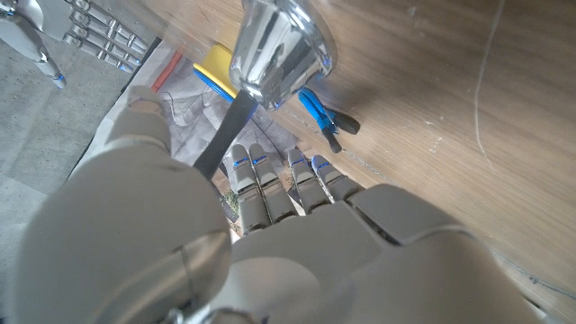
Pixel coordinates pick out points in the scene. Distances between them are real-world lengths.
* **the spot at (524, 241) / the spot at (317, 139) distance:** 12.5 inches
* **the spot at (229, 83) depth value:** 11.5 inches
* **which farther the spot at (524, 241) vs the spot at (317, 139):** the spot at (317, 139)
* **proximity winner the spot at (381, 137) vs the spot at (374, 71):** the spot at (374, 71)
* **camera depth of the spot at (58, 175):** 34.5 inches
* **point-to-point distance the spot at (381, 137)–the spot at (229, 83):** 8.5 inches
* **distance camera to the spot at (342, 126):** 8.5 inches
